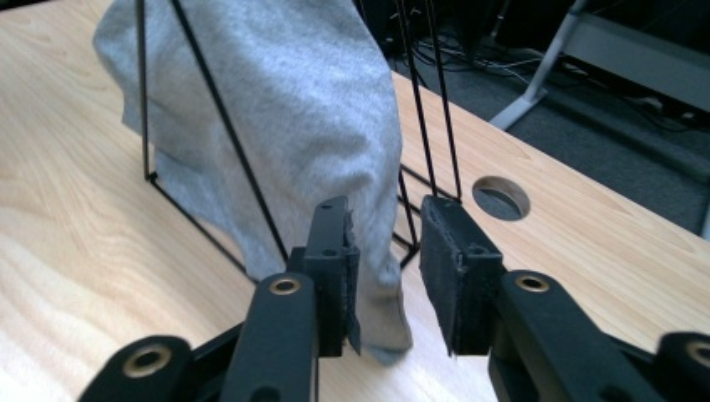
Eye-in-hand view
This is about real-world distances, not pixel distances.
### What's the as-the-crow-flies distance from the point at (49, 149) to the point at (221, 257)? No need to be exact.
Estimated: 18 cm.

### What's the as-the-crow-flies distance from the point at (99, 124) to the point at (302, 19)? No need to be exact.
Estimated: 24 cm.

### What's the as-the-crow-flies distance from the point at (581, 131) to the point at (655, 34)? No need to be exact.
Estimated: 44 cm.

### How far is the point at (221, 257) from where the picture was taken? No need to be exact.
Looks like 24 cm.

